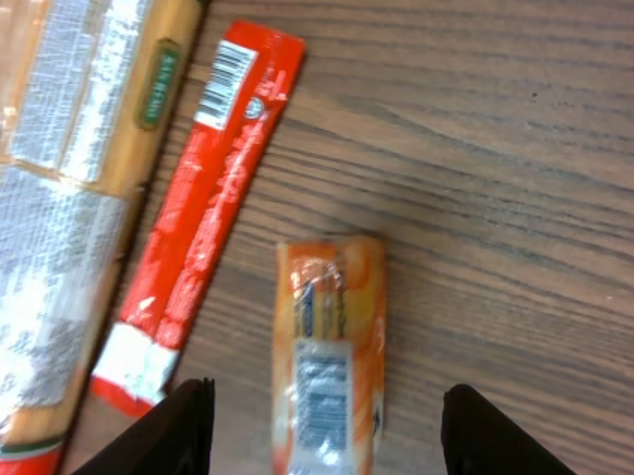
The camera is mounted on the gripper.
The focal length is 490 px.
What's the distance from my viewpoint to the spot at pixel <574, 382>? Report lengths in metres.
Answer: 0.164 metres
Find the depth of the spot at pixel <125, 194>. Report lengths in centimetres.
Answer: 18.0 centimetres
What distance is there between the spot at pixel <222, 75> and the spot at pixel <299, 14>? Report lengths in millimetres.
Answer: 38 millimetres
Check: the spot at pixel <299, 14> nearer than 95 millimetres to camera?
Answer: nope
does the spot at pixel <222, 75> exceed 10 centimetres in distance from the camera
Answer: yep
